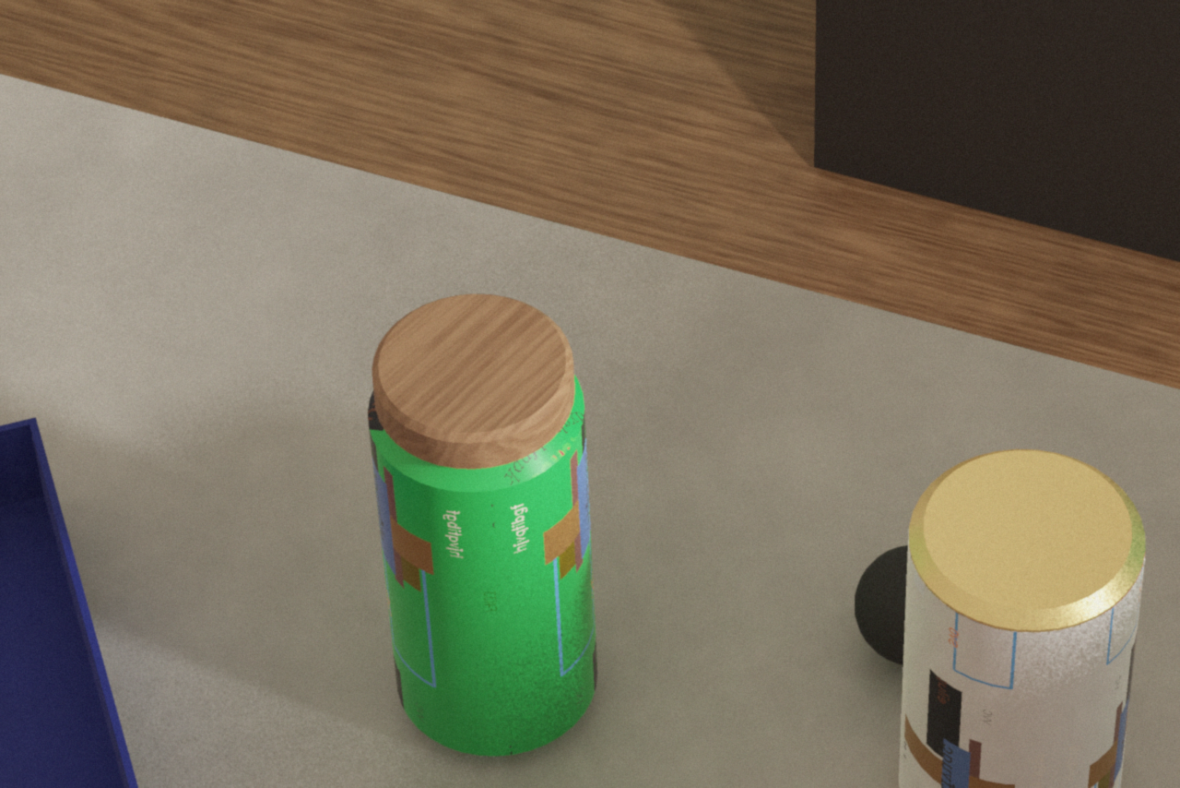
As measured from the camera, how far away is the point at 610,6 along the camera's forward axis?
270.6 cm

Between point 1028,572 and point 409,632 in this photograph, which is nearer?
point 1028,572

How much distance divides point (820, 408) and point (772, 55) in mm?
1350

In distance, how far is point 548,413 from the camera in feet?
3.754

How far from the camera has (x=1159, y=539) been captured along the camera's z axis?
1297 mm

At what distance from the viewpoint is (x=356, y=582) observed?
1296mm

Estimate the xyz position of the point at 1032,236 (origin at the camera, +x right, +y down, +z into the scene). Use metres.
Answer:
(0.275, -0.098, 2.553)

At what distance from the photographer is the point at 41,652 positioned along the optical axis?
4.178 feet

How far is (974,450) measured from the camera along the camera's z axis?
1325 millimetres

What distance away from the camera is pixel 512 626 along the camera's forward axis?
3.925 feet

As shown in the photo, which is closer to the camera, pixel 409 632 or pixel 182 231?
pixel 409 632

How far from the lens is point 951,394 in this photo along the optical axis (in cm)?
134.1

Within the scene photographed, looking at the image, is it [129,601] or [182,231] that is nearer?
[129,601]

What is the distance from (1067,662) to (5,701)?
0.336 m

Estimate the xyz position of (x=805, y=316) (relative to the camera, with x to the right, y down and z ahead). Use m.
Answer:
(0.072, -0.026, 1.367)

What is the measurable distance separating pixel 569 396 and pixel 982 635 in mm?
134

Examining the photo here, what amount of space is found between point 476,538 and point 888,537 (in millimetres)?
187
